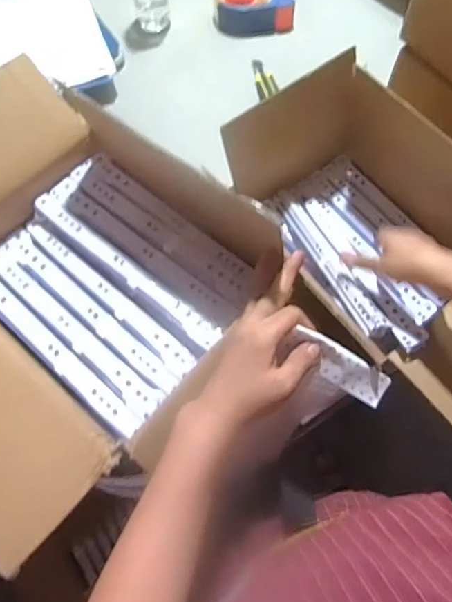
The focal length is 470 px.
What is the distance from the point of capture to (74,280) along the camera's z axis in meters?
0.578

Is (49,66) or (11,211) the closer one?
(11,211)

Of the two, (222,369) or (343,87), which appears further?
(343,87)

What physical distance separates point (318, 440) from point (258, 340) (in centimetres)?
109.0

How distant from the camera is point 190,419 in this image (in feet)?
1.436

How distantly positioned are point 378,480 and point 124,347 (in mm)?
1151

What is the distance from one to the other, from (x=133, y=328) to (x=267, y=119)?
1.056ft

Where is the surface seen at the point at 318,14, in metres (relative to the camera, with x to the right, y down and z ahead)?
(0.171, -0.534, 0.819)

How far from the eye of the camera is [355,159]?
779 millimetres

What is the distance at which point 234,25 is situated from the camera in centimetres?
83.7

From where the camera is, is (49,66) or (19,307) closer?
(19,307)

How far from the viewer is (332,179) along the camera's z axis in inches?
31.06

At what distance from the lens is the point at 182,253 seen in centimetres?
56.2

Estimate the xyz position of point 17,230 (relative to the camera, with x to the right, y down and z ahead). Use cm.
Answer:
(-26.4, -9.3, 60.5)

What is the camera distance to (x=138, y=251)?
0.567 metres

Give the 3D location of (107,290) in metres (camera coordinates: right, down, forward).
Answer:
(-0.141, -0.014, 0.571)

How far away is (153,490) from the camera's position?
1.380 feet

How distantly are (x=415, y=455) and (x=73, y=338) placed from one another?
1167mm

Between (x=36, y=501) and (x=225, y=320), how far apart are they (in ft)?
0.794

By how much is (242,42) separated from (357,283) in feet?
1.796

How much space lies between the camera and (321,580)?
301 mm

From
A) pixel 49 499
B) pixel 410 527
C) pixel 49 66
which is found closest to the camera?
pixel 410 527

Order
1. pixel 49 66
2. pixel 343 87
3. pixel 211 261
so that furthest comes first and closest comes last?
pixel 49 66 > pixel 343 87 > pixel 211 261
